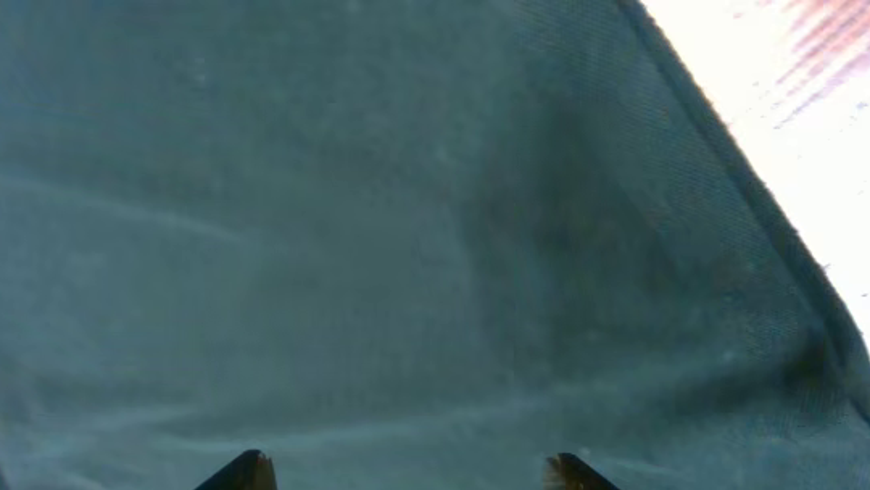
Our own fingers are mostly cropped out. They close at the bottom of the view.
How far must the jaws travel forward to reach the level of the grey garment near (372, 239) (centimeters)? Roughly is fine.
Close to 9 cm.

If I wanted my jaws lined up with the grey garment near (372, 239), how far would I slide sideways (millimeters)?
Something like 11 mm left.

